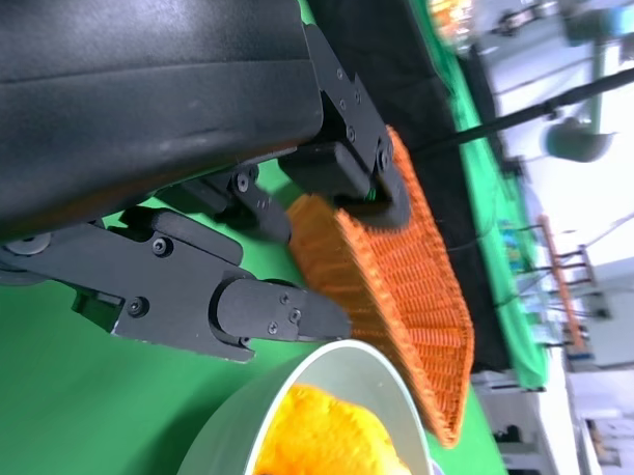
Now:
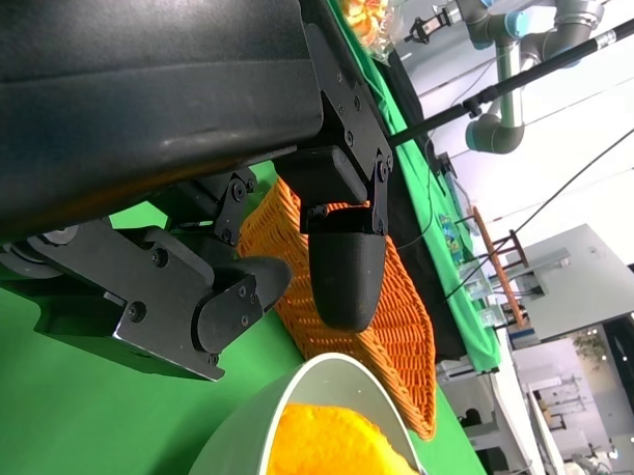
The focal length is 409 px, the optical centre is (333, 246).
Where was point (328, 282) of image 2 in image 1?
moved
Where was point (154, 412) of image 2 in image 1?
[179, 372]
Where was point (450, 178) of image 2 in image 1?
[523, 183]
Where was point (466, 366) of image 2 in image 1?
[510, 380]
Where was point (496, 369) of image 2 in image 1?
[542, 389]
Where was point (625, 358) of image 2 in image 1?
out of view
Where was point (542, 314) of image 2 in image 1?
[605, 339]
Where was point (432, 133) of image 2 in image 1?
[507, 133]
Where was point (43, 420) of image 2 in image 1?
[78, 362]
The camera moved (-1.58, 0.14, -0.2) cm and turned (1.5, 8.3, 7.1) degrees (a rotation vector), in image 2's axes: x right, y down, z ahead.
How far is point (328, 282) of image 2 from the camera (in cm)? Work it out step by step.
Match in image 1: it moved, so can't triangulate
Estimated depth ≈ 16.6 cm
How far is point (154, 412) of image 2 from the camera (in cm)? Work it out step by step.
Match in image 1: (179, 372)
Lens distortion: small
Corrected for the turn = (179, 372) rotated by (-1.5, -8.3, -7.1) degrees = (125, 416)
Parallax in x = 125 - 154 = -29 px
Pixels from centre = 125 - 333 = -208 px
Depth = (focal length · move right - pixels from centre · move ahead) / parallax = (409 · (-1.58) - (-208) · (-0.2)) / (-29) = (-646.22 - 41.6) / (-29) = -687.82 / (-29) = 23.7 cm
